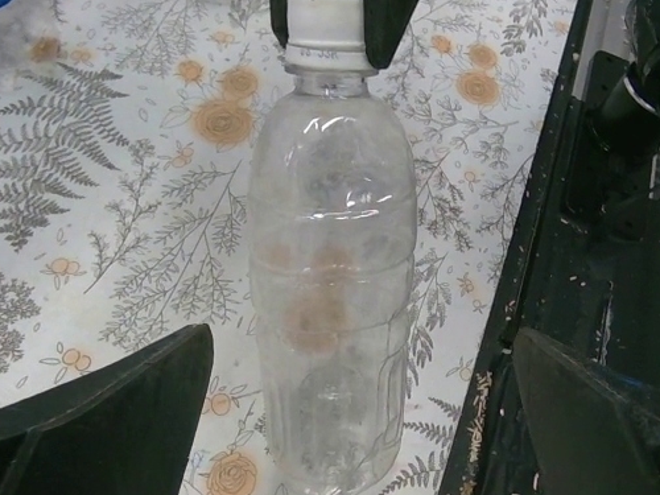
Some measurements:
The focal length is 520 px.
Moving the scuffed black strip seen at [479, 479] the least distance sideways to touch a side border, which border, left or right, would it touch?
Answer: Right
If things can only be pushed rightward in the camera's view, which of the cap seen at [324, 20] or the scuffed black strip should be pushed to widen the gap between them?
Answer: The scuffed black strip
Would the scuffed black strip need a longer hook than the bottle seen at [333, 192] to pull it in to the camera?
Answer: Yes
